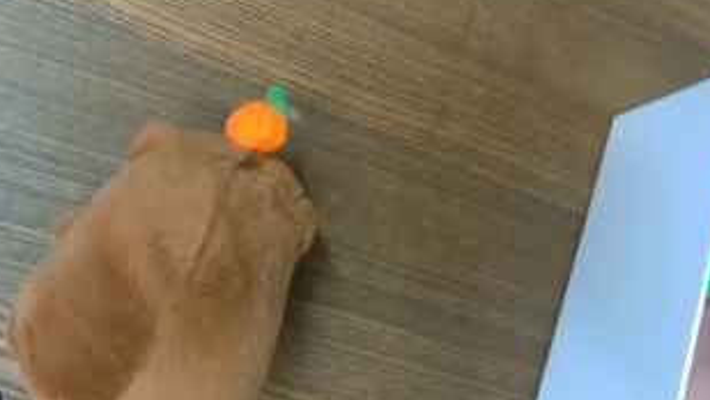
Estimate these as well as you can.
Depth of the spot at pixel [263, 143] from the viewer (m)? Leave out the unit.
0.275
Let me know how far beyond the spot at pixel [688, 219] the spot at pixel [538, 263] sits along the viewing direction. Answer in m. Leave out the unit.
0.067
farther from camera: the spot at pixel [598, 127] or the spot at pixel [109, 235]?
spot at pixel [598, 127]
distance from camera to the spot at pixel [102, 8] (m)? Leave out the unit.
0.311
Can you tell how far the spot at pixel [623, 189] is from the camera (m)? Leave out the unit.
0.337
